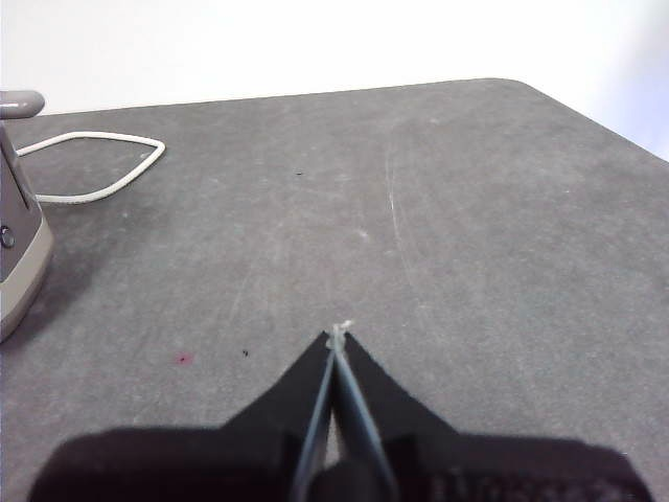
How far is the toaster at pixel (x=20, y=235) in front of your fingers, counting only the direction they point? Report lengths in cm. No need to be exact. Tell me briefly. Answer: 17 cm ahead.
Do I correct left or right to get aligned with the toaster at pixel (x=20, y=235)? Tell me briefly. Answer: Hmm, left.
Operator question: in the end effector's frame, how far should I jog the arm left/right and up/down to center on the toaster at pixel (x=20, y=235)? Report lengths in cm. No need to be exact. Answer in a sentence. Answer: The gripper should go 20 cm left and 3 cm down.
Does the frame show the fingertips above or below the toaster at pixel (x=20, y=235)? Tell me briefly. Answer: In the frame, the fingertips are below the toaster at pixel (x=20, y=235).
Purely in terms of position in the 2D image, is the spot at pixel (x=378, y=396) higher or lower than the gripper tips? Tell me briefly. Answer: The spot at pixel (x=378, y=396) is lower in the 2D image.
